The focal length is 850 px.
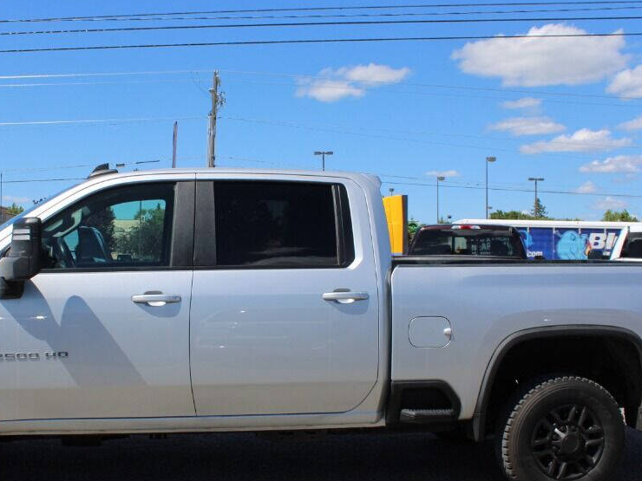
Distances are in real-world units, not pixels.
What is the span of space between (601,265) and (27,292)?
3.39 metres

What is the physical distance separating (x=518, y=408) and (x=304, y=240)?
161 centimetres

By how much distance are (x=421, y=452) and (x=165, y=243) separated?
109 inches

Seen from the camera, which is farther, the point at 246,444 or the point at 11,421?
the point at 246,444

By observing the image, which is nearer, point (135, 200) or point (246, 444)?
point (135, 200)

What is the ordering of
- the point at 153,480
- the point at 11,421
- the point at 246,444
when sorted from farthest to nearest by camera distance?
1. the point at 246,444
2. the point at 153,480
3. the point at 11,421

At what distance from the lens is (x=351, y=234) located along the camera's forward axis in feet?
16.7

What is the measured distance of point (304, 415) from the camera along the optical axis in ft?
16.2

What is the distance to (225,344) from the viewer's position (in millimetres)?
4726

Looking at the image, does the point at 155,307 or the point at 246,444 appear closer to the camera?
the point at 155,307

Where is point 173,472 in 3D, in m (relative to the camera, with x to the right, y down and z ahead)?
(-0.99, 1.58, 5.64)

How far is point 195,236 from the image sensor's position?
4870mm

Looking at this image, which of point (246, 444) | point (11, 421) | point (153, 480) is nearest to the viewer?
point (11, 421)

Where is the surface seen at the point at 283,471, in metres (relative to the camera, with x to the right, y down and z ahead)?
(-0.26, 1.59, 5.80)

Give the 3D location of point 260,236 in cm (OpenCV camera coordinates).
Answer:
(-35, -3, 498)

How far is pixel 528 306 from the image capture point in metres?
5.13

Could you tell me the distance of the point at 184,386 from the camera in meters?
4.71

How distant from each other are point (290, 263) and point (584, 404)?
1948mm

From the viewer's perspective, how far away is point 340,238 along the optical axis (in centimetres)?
507

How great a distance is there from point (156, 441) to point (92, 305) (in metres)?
2.25

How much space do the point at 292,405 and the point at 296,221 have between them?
3.54ft

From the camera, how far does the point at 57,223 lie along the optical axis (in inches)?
187

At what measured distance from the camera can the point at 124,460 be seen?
592cm
